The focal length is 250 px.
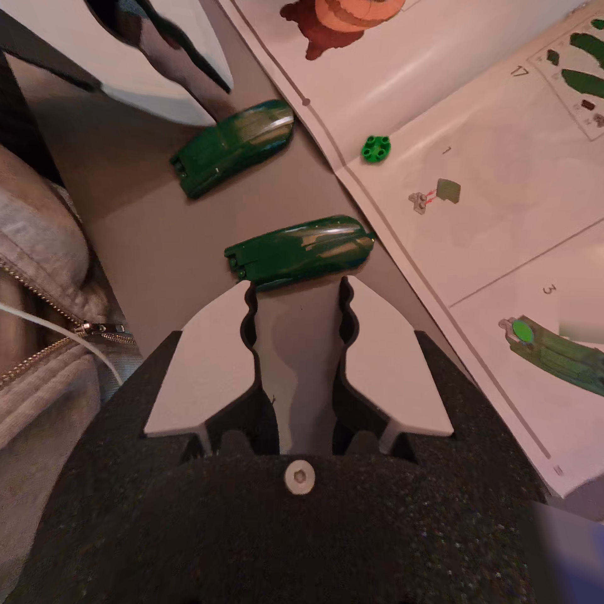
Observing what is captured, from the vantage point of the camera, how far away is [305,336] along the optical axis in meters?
0.147

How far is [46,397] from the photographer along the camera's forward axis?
0.120 meters

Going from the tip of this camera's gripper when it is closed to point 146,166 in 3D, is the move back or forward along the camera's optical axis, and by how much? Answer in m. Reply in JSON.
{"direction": "forward", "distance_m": 0.032}

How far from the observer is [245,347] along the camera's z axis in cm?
8.4

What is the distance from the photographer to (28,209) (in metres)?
0.138

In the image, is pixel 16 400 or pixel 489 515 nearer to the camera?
pixel 489 515

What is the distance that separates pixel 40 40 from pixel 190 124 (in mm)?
65

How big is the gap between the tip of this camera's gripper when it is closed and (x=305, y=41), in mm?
153

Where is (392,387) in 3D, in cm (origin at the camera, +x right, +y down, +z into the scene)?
(2.6, 2.4, 7.1)

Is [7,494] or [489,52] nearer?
[7,494]

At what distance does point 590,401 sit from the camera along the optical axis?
12.0cm

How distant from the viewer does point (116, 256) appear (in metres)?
0.174

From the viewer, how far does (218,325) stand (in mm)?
94

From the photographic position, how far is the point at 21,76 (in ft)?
0.664

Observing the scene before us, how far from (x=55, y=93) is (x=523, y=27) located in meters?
0.314

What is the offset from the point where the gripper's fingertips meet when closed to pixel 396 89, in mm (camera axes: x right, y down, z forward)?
(55, -111, 1)

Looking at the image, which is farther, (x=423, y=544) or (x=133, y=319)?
(x=133, y=319)

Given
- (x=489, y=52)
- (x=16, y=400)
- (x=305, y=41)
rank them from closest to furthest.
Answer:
(x=16, y=400), (x=489, y=52), (x=305, y=41)

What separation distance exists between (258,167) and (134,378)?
0.459ft

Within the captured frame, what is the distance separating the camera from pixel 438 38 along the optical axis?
0.142 metres

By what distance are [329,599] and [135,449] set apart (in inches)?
1.86

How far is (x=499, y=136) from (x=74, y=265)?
255mm

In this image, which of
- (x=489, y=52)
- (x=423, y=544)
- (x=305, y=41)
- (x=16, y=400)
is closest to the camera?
(x=423, y=544)

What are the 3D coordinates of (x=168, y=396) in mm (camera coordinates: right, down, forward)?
(-36, 26, 68)

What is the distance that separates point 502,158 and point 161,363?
186 mm

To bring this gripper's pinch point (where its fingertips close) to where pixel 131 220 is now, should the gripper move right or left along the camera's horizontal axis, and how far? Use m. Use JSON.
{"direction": "left", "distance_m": 0.116}

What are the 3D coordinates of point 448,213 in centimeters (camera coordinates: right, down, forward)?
(8.0, -4.8, 13.8)
